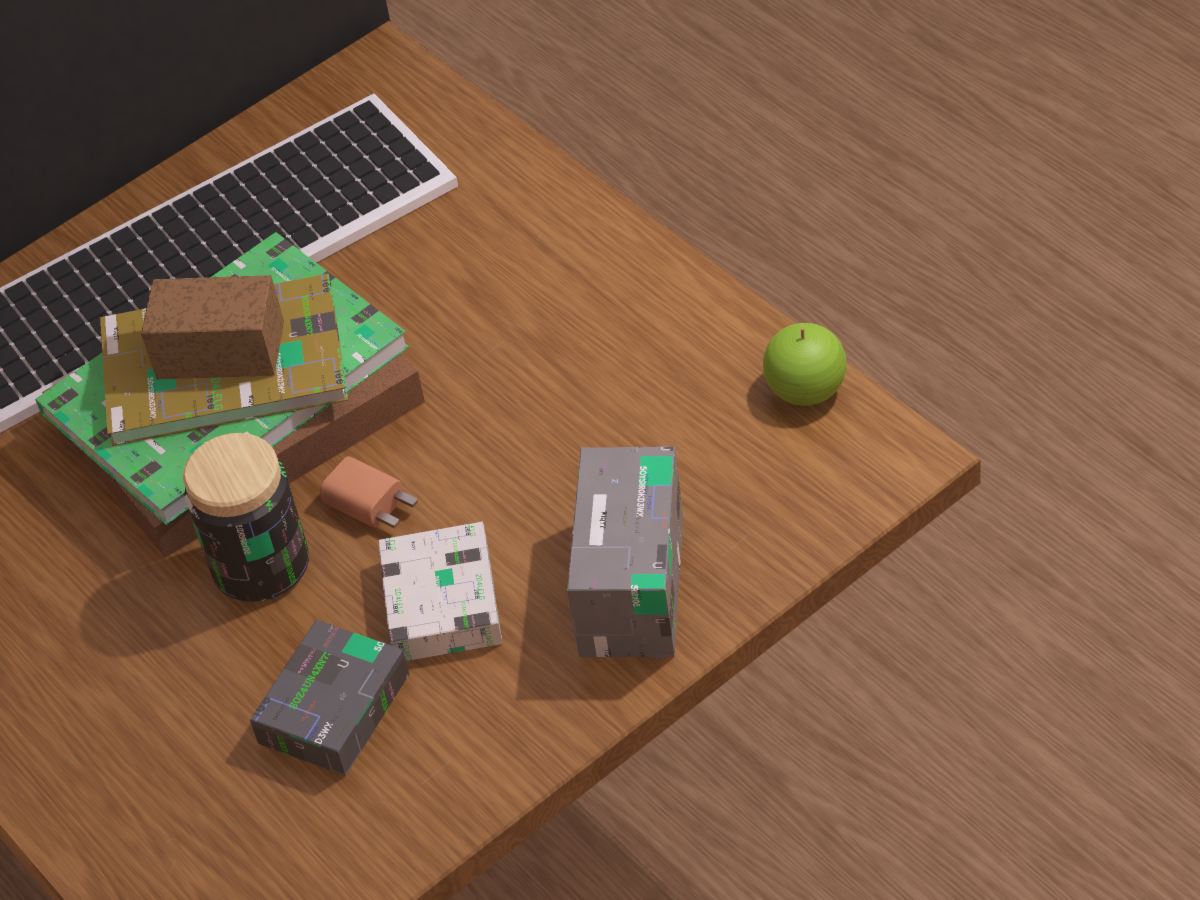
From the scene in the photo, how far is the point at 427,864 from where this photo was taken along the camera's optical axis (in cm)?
174.7

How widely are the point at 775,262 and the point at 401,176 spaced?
0.839 meters

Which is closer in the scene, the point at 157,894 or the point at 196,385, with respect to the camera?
the point at 157,894

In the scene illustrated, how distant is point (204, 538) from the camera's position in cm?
185.6

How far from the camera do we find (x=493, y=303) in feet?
6.787

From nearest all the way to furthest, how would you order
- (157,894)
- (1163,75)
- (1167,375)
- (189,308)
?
1. (157,894)
2. (189,308)
3. (1167,375)
4. (1163,75)

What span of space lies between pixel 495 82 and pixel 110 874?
1.564m

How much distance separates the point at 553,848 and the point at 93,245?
0.718 metres

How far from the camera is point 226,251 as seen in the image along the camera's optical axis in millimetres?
2111

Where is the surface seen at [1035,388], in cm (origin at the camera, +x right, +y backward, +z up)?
(44.9, -275.6, 6.3)

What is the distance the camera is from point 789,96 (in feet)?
10.098

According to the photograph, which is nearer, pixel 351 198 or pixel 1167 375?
pixel 351 198

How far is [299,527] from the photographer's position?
188.7 cm

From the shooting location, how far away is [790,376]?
6.338ft

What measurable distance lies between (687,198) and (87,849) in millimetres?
1395

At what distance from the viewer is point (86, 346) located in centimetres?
205.9

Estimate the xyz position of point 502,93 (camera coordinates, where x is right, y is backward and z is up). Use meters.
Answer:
(-0.114, -3.131, 0.417)
